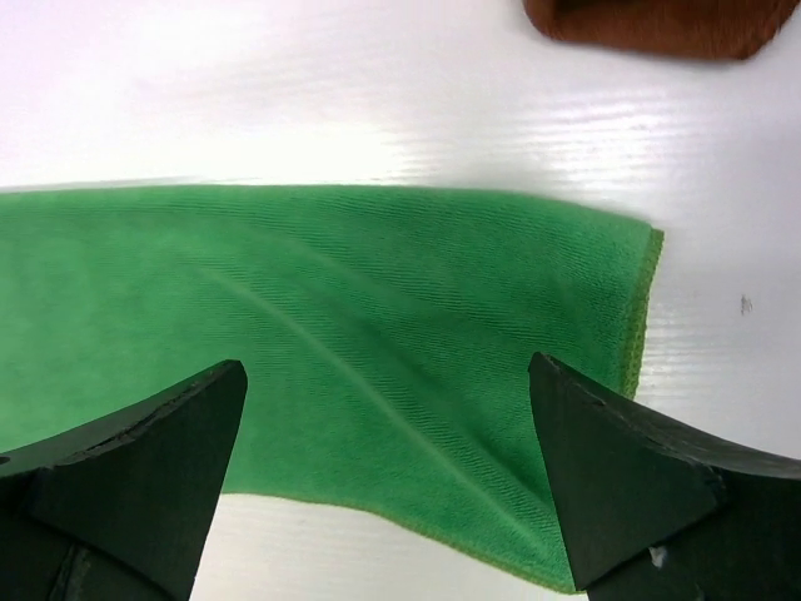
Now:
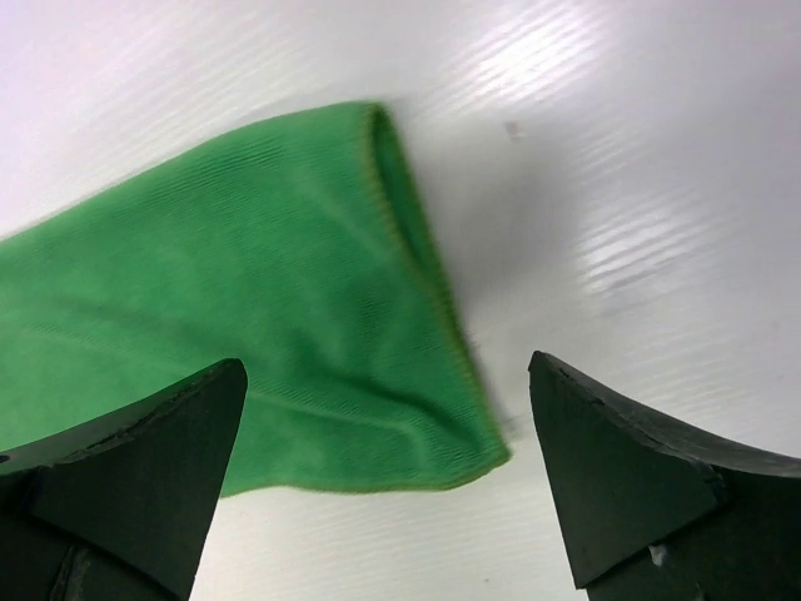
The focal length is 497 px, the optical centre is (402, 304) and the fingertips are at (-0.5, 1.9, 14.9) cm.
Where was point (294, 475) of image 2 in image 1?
[395, 509]
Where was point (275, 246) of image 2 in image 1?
[493, 303]
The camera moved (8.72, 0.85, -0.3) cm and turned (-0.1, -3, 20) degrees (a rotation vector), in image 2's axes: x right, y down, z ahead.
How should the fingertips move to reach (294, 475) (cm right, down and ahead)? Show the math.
Match in image 1: (395, 509)
Lens distortion: small
Without the rotation = (395, 509) rotated by (0.1, 3, -20) degrees = (491, 494)
Shift in x = 491 - 294 = 197 px
Pixels from centre = 491 - 402 = 89 px
Depth = (focal length * move right - pixels from centre * move ahead) / shift = (497 * 8.72 - 89 * (-0.3)) / 197 = (4333.84 - (-26.7)) / 197 = 4360.54 / 197 = 22.1 cm
Right of the camera = (x - centre x) * depth / focal length = (294 - 402) * 22.1 / 497 = -4.8 cm
Down from the camera = (y - centre y) * depth / focal length = (475 - 304) * 22.1 / 497 = 7.6 cm
Offset = (right, down, depth) - fingertips = (-4.8, 7.6, 22.1) - (-0.5, 1.9, 14.9) = (-4.3, 5.7, 7.2) cm
Between the fingers? no
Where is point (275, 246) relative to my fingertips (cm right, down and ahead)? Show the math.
Match in image 1: (493, 303)
Lens distortion: small
Without the rotation = (493, 303) rotated by (0.1, 3, -20) degrees = (514, 266)
Shift in x = 514 - 275 = 239 px
Pixels from centre = 514 - 402 = 112 px
Depth = (focal length * move right - pixels from centre * move ahead) / shift = (497 * 8.72 - 112 * (-0.3)) / 239 = (4333.84 - (-33.6)) / 239 = 4367.44 / 239 = 18.3 cm
Right of the camera = (x - centre x) * depth / focal length = (275 - 402) * 18.3 / 497 = -4.7 cm
Down from the camera = (y - centre y) * depth / focal length = (246 - 304) * 18.3 / 497 = -2.1 cm
Offset = (right, down, depth) - fingertips = (-4.7, -2.1, 18.3) - (-0.5, 1.9, 14.9) = (-4.2, -4.0, 3.4) cm
Between the fingers? no
